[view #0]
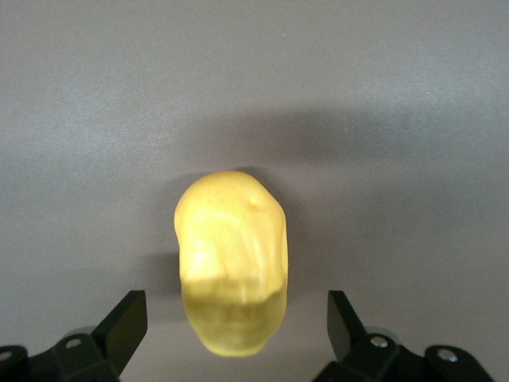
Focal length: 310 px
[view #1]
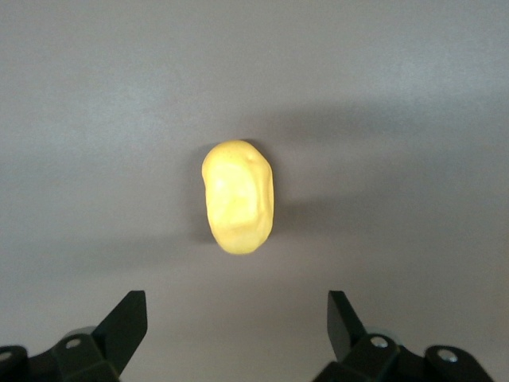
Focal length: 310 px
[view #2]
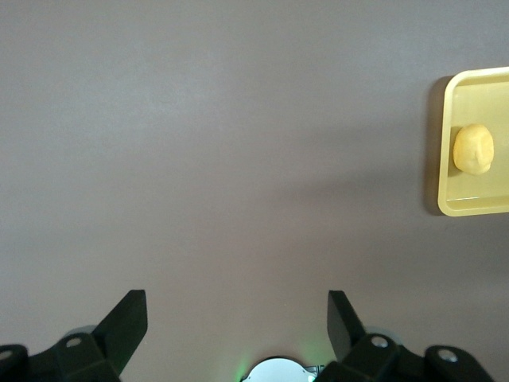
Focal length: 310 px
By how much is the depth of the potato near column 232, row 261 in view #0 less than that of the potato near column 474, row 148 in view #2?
15.6 inches.
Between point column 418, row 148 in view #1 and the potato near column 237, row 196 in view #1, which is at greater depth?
Point column 418, row 148 in view #1.
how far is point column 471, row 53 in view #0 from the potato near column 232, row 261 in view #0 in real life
6.8 inches.
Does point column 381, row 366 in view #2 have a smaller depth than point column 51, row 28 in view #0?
Yes.
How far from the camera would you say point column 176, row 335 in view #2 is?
27.1 inches.
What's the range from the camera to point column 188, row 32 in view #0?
6.4 inches.
